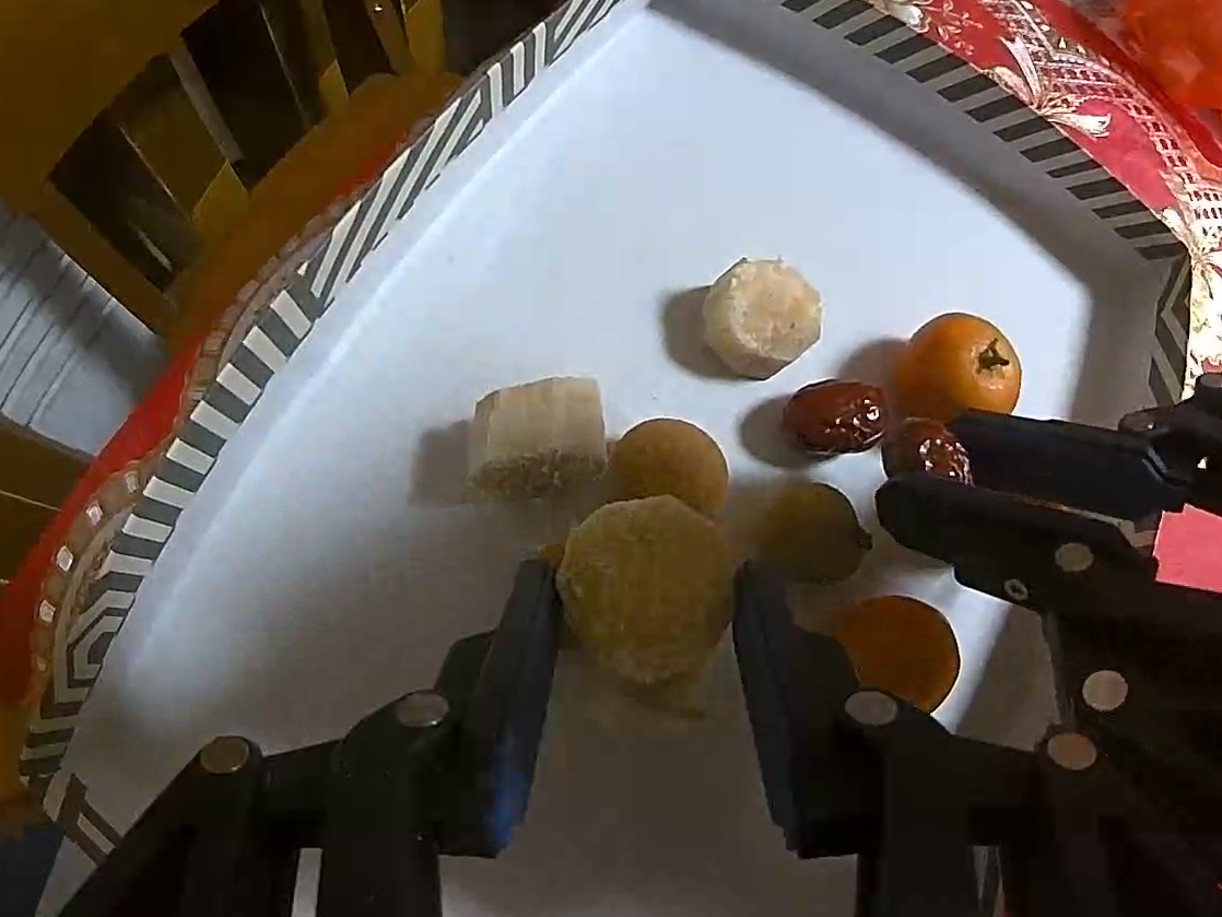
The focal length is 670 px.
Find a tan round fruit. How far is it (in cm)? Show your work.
Location: (667, 467)
Edge pixels: (610, 454), (728, 473)
Size in the image = √((728 - 610)² + (473 - 454)²) = 120 px
Physical size ≈ 2.7 cm
Distance = focal length · physical size / size in the image = 670 · 2.7 / 120 = 15.1 cm
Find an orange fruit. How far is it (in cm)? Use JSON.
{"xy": [900, 649], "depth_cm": 14.0}
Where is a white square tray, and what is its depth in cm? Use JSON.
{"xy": [763, 130], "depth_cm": 20.5}
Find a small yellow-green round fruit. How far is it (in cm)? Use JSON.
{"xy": [812, 531], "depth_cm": 15.0}
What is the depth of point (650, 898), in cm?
13.5
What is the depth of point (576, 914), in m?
0.13
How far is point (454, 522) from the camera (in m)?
0.16
